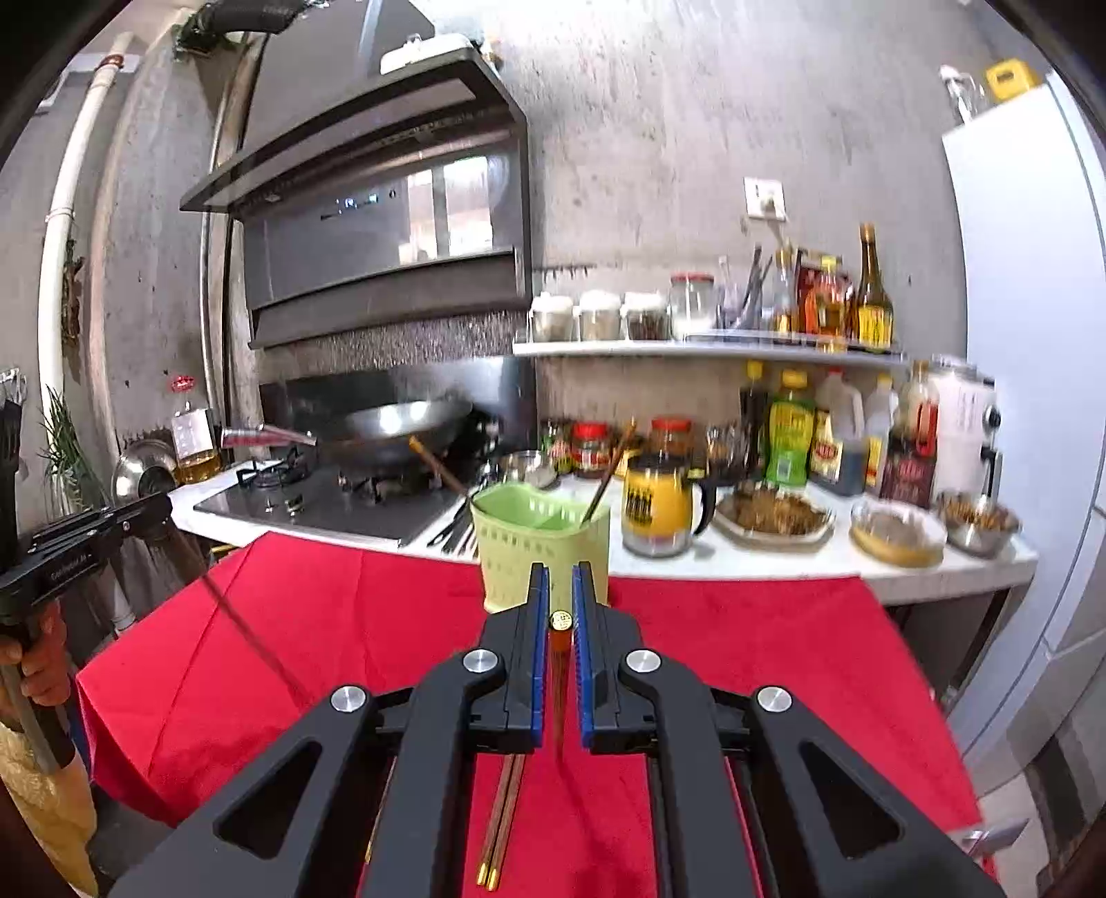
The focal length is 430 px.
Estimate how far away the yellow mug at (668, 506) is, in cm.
60.4
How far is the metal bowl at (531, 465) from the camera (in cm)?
88.2
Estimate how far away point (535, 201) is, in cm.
79.9
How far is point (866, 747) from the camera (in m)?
0.231
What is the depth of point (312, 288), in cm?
91.4
